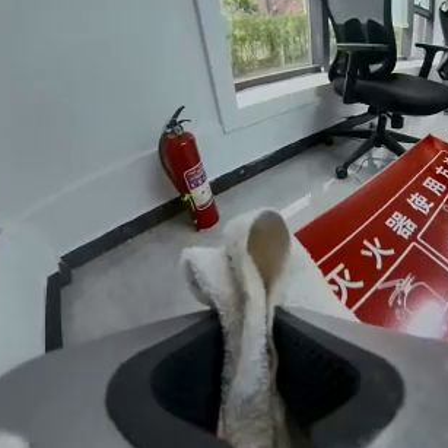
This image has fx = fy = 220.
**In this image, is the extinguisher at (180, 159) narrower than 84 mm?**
nope

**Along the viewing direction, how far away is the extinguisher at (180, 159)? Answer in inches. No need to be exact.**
29 in

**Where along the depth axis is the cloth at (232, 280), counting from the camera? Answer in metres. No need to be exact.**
0.09 m

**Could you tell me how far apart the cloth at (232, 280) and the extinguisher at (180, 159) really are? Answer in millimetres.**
702 mm

